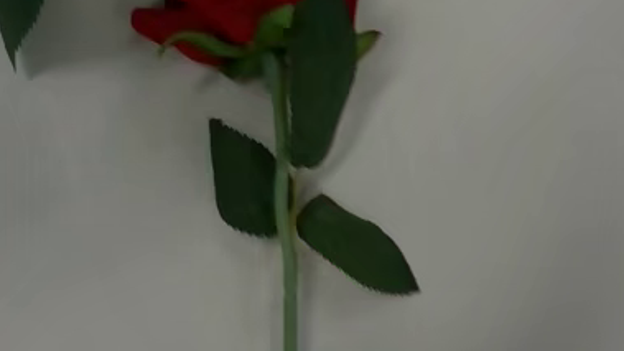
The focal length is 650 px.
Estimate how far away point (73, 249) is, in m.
0.243
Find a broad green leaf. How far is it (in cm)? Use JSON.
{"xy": [323, 56], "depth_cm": 23.5}
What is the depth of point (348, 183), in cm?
27.6
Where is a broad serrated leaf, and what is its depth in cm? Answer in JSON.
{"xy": [242, 173], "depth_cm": 25.7}
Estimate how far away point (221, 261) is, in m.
0.255
